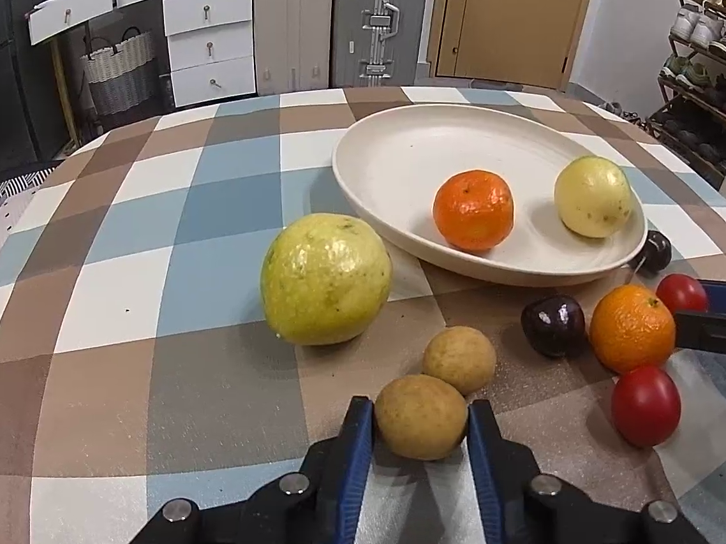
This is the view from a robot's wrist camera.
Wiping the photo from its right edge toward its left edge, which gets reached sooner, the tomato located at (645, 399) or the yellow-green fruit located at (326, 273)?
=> The tomato.
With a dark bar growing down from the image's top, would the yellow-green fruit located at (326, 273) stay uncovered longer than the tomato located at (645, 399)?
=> No.
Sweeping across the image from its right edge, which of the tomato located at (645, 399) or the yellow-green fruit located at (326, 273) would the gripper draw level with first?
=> The tomato.
